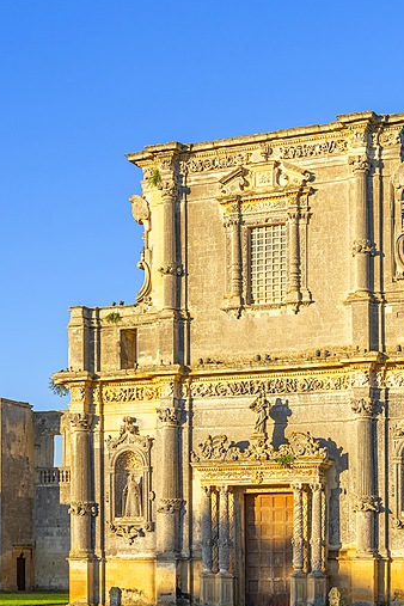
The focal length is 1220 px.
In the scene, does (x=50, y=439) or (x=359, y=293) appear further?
(x=50, y=439)

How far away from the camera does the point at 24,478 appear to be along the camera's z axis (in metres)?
49.9

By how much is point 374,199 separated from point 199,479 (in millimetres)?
8988

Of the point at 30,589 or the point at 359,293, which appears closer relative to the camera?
the point at 359,293

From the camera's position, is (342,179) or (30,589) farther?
(30,589)

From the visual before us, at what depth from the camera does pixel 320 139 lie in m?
33.6

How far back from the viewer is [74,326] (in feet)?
117

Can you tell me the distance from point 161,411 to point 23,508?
17.7 m

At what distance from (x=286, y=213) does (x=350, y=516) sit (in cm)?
846

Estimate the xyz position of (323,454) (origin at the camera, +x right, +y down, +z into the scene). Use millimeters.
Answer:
(3169, 3958, 31616)

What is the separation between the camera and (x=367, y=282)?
3223 cm

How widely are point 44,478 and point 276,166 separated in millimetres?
21236

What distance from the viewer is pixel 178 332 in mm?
34497

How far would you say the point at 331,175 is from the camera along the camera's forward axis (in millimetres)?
33337

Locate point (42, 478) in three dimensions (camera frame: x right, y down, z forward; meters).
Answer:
(-6.56, 7.20, 50.01)

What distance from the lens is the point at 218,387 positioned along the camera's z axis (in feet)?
111

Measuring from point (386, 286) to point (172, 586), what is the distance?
9.96m

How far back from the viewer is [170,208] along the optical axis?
34.9 m

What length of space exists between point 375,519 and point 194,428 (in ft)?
19.2

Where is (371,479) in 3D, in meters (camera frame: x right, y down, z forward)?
(4.40, 4.59, 31.32)

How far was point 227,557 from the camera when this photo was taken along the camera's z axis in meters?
32.4
